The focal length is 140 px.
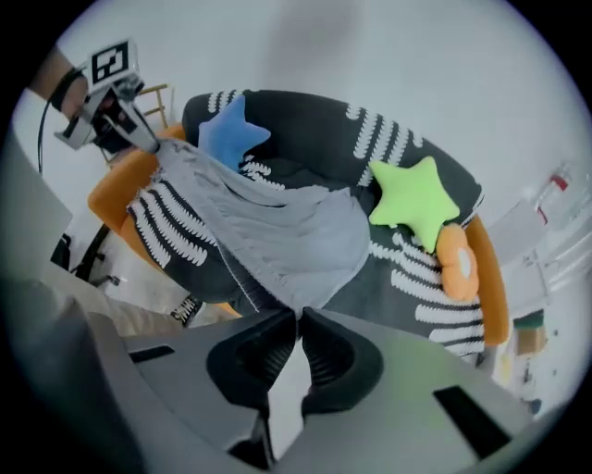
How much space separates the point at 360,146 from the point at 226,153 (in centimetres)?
51.0

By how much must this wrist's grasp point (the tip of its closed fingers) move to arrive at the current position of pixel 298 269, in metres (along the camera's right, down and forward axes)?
(0.015, 0.017, 0.192)

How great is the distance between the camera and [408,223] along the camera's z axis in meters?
0.423

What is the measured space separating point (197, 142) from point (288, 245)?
0.734 meters

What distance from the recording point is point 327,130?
452 mm

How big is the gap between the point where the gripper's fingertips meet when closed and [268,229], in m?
0.269

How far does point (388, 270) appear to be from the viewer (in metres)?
0.359

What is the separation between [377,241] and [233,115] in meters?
0.691

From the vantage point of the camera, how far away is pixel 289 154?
1.819 ft

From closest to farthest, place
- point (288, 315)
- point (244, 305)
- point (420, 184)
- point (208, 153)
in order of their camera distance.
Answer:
point (288, 315) < point (244, 305) < point (420, 184) < point (208, 153)

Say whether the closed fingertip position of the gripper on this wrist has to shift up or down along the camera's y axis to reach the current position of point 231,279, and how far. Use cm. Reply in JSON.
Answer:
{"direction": "down", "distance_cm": 4.8}

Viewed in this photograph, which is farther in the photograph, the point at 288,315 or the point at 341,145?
the point at 341,145

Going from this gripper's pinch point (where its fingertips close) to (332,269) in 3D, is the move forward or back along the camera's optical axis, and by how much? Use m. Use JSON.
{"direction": "forward", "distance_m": 0.222}

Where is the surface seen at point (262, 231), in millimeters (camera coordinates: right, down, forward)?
(-82, -14, 349)

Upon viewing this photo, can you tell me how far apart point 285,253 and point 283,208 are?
0.494 feet

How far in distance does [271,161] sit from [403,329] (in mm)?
757

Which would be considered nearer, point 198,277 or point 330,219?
point 198,277

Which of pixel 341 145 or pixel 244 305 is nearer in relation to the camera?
pixel 244 305

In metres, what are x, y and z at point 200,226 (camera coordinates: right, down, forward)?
(-0.276, -0.032, 0.367)

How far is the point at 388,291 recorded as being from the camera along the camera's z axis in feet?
1.100

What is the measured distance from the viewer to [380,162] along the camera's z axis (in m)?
0.456

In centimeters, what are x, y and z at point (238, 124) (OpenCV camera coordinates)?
(-20.6, -41.4, 41.2)

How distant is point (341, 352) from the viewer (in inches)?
2.43

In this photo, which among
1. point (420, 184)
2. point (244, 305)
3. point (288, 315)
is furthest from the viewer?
point (420, 184)

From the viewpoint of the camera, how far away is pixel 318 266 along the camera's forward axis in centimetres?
31.6

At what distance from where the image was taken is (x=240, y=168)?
51.4 cm

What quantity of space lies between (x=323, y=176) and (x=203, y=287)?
59.3 centimetres
